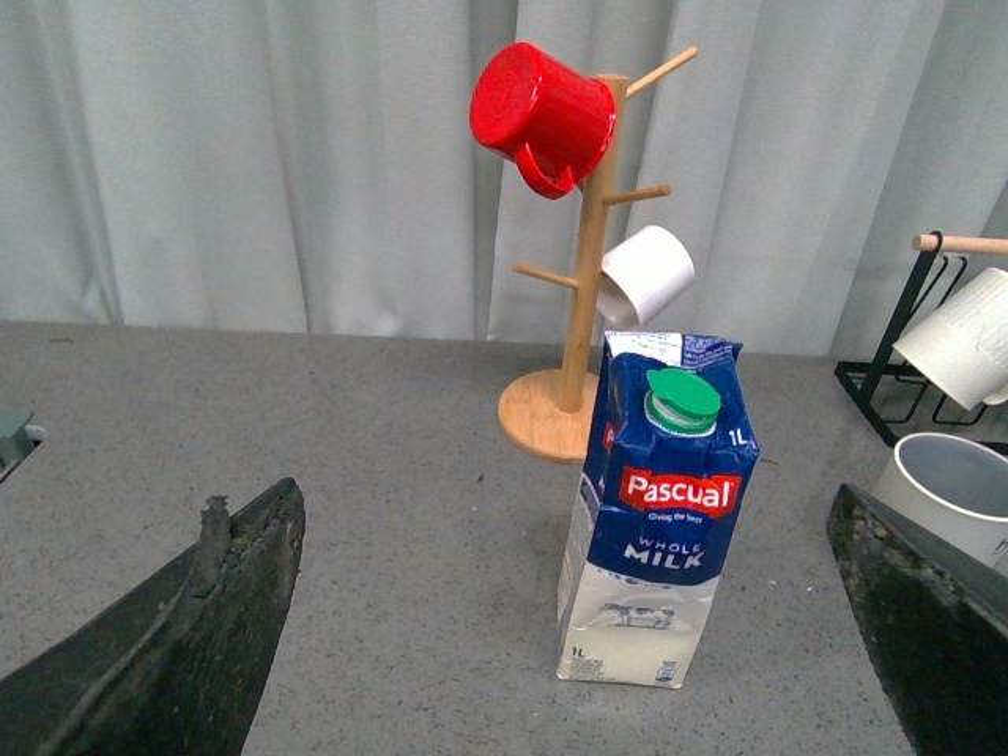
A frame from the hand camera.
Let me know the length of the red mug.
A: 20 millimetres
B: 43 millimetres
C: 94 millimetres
C: 94 millimetres
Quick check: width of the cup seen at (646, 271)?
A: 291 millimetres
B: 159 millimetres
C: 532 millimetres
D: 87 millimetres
D: 87 millimetres
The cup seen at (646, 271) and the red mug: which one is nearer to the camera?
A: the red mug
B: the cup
A: the red mug
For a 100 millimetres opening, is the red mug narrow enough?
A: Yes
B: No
A: Yes
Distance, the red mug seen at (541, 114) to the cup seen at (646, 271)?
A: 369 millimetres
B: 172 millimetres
B: 172 millimetres
